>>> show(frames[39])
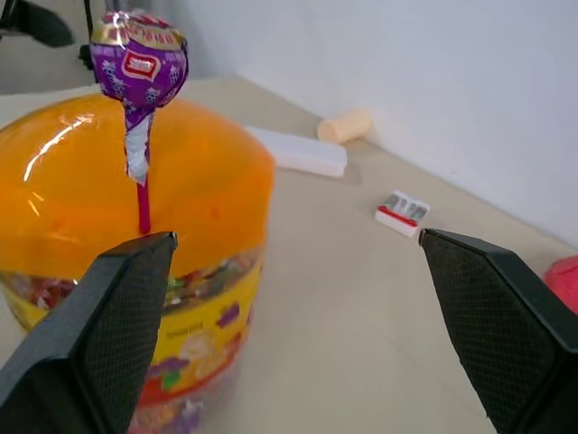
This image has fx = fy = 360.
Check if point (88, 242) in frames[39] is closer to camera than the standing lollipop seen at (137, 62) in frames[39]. No
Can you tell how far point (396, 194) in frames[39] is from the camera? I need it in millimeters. 516 millimetres
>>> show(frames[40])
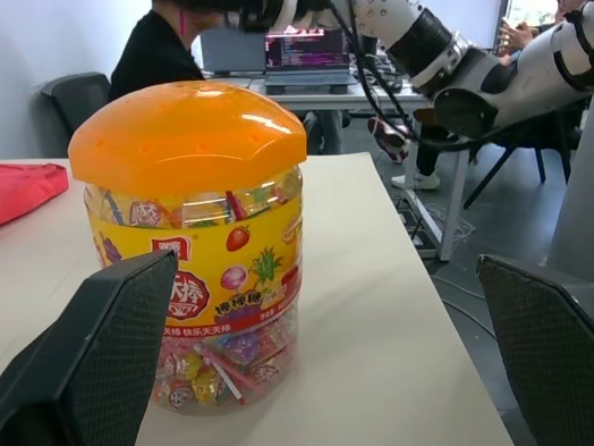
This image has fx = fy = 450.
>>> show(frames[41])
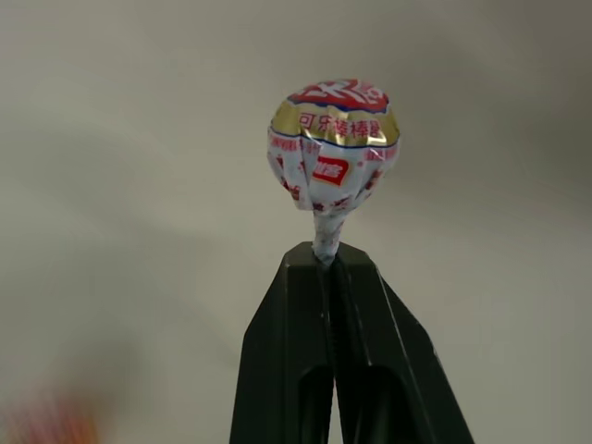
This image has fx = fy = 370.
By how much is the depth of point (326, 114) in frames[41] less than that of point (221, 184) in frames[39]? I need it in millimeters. 70 millimetres
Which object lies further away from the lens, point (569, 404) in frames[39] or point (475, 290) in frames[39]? Point (475, 290) in frames[39]
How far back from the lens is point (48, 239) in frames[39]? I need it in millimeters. 122 millimetres
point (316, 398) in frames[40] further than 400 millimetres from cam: No
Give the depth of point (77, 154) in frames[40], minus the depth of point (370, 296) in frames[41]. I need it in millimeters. 157 millimetres
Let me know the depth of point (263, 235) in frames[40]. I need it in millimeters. 241 millimetres
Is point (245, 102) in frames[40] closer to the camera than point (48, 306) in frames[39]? No
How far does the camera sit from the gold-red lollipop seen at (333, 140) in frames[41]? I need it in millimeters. 73 millimetres
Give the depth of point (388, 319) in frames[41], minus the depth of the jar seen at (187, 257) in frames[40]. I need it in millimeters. -163 millimetres
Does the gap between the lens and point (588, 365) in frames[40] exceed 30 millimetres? Yes
